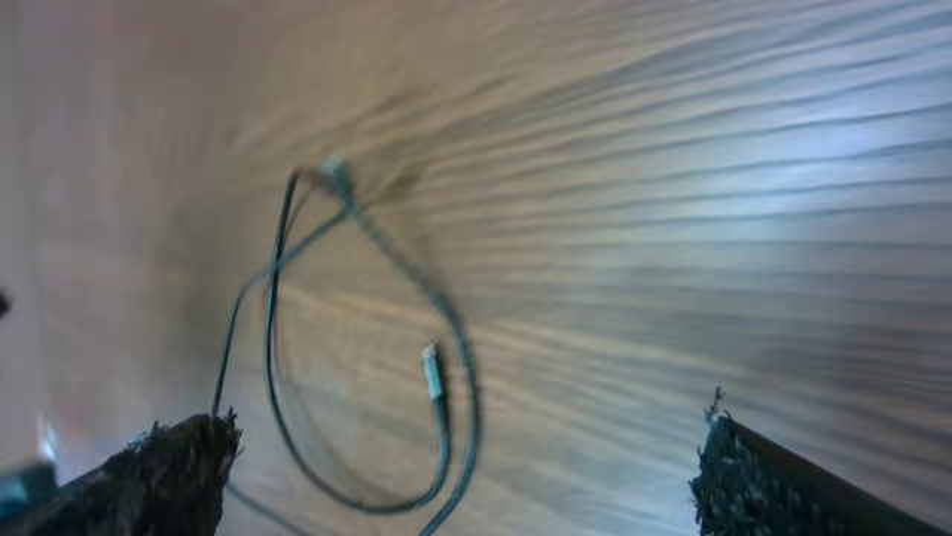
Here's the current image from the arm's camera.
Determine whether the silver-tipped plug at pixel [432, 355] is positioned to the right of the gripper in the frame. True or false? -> False.
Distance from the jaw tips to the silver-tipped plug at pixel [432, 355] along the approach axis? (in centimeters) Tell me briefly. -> Still 15.4cm.
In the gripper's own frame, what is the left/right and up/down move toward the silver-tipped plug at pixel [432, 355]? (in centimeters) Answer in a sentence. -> It's 2.3cm left and 8.7cm down.
